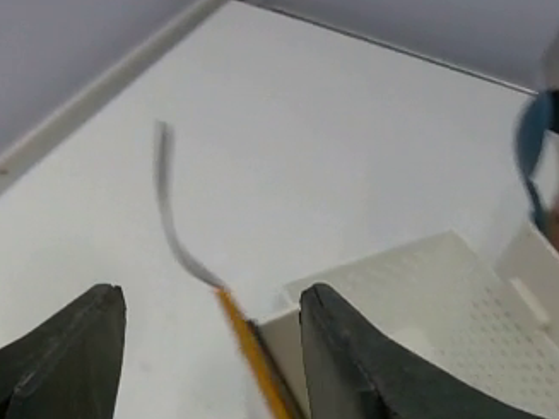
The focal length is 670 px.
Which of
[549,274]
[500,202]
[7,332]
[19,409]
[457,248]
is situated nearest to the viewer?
[19,409]

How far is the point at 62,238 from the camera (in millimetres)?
503

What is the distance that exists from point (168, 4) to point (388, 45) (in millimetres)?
249

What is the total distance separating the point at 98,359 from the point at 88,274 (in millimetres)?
377

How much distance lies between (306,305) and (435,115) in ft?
1.789

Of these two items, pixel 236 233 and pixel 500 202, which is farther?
pixel 500 202

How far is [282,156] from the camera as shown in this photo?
59.0cm

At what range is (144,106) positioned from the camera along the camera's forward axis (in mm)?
623

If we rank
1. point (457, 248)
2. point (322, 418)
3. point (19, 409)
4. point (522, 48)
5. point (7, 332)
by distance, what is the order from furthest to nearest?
point (522, 48) > point (7, 332) > point (457, 248) > point (322, 418) > point (19, 409)

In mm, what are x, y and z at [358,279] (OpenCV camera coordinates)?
(45, 41, 394)

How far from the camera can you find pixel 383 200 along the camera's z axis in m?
0.563

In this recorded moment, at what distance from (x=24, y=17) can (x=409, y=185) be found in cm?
35.5

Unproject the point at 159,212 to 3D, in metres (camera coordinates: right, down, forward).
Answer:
(-0.096, 0.003, 0.531)

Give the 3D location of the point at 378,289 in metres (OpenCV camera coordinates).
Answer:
(0.060, 0.049, 0.412)

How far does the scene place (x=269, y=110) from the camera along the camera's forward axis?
2.080ft

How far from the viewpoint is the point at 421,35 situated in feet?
2.546

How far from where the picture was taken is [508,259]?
371 mm

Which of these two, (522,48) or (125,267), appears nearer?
(125,267)

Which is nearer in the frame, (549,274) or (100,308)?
(100,308)

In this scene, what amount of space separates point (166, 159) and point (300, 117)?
136 millimetres

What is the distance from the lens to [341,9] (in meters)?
0.804

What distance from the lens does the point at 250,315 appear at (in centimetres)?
47.1

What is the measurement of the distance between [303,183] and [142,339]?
0.198 meters
